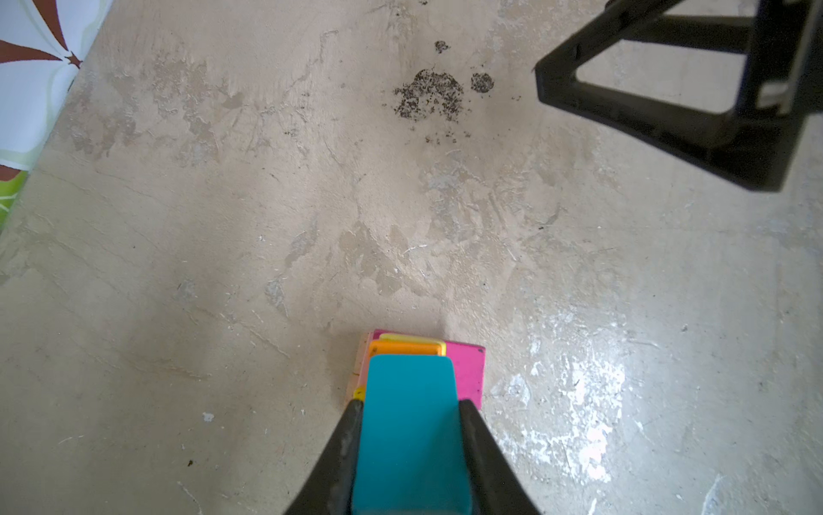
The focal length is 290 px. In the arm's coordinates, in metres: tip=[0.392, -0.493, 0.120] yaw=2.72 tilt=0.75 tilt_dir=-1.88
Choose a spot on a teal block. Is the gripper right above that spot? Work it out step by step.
Teal block: at (413, 474)
Where the gripper would land: (407, 421)
Offset right in the image ≈ 0.003 m
Offset up in the image ≈ -0.007 m
Image right, in the arm's axes = (cos(yaw), sin(yaw)) = (cos(2.72), sin(2.72)) = (-0.912, 0.409)
Image up, in the arm's axes = (-sin(yaw), cos(yaw)) = (-0.409, -0.912)
Move = offset right * image right + offset up * image up = 0.003 * (-0.912, 0.409) + (-0.007) * (-0.409, -0.912) = (0.000, 0.008) m
New position = tip + move = (0.392, -0.493) + (0.000, 0.008) = (0.392, -0.485) m
Length of the move = sqrt(0.000^2 + 0.008^2) = 0.008 m
Lined up (within 0.02 m)? 0.008 < 0.02, so yes
